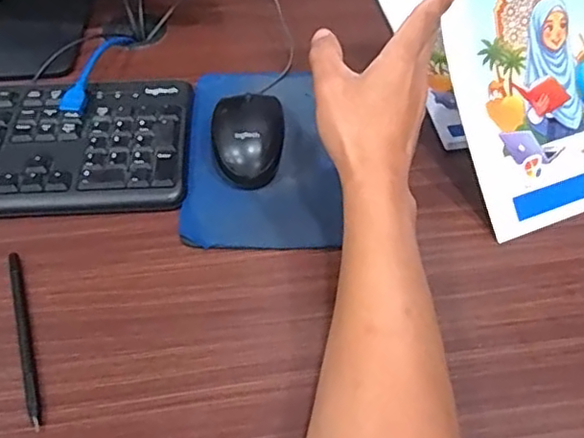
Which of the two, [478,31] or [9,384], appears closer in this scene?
[9,384]

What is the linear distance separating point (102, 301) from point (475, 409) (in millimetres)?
262

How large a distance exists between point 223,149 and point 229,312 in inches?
5.71

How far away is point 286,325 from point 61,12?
1.474 ft

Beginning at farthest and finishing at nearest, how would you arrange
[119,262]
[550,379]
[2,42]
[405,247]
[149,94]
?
1. [2,42]
2. [149,94]
3. [119,262]
4. [550,379]
5. [405,247]

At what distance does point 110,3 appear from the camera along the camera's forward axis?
669 mm

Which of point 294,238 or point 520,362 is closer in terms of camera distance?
point 520,362

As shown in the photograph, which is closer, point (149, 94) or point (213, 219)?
point (213, 219)

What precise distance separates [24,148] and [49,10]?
0.746 feet

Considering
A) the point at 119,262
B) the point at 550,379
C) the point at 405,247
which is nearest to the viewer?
the point at 405,247

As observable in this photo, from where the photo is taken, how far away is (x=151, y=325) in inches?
15.94

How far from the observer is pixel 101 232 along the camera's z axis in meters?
0.455

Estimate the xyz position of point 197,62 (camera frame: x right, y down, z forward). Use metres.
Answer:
(-0.101, -0.166, 0.630)

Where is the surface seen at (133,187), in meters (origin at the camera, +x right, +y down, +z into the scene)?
(-0.125, -0.025, 0.465)

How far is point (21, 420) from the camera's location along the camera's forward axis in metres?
0.360

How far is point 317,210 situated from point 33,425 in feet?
0.822

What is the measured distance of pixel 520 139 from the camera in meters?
0.460

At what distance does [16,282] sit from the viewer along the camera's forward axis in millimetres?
423

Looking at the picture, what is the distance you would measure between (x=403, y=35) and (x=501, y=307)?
0.200 meters

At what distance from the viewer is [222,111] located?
50.1 cm

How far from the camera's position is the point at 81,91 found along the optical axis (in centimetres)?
52.0

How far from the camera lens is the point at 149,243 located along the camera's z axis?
0.447 metres

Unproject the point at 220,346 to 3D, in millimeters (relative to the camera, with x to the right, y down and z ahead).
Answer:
(-49, 86, 395)
